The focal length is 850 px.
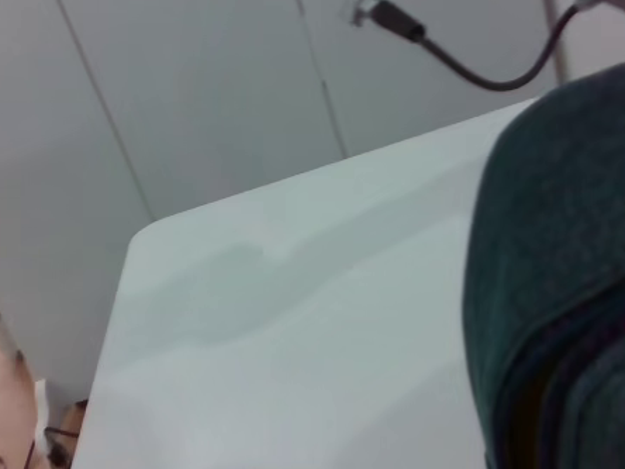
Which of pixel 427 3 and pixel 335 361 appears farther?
pixel 427 3

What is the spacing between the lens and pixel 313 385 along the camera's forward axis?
0.436 meters

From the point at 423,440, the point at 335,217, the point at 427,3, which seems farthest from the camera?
the point at 427,3

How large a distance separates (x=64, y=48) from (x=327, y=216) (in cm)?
95.9

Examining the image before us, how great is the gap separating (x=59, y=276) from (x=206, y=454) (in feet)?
4.346

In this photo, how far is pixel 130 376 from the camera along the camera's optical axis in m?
0.488

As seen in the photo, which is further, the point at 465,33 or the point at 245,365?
the point at 465,33

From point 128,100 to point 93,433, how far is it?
42.97 inches

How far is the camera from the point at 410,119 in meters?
1.513

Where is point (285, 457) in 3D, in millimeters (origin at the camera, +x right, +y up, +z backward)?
(-13, -103, -393)

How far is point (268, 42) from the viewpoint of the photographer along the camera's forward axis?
143.1 cm

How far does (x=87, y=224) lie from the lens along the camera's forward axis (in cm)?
159.0

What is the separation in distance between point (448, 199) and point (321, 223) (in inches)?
3.50

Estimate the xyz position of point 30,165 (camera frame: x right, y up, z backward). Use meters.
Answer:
(-0.508, 0.124, -1.521)

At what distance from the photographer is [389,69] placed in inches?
57.55

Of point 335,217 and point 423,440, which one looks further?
point 335,217

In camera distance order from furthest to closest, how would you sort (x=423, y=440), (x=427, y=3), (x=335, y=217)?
(x=427, y=3) → (x=335, y=217) → (x=423, y=440)

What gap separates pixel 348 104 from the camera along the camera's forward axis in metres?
1.494

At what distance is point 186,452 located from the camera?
0.413 meters

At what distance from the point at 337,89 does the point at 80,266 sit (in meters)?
0.606

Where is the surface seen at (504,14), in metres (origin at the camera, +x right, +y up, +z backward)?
(0.308, 0.353, -1.404)

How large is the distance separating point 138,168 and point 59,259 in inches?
10.37

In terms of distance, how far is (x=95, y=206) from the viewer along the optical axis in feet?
5.150
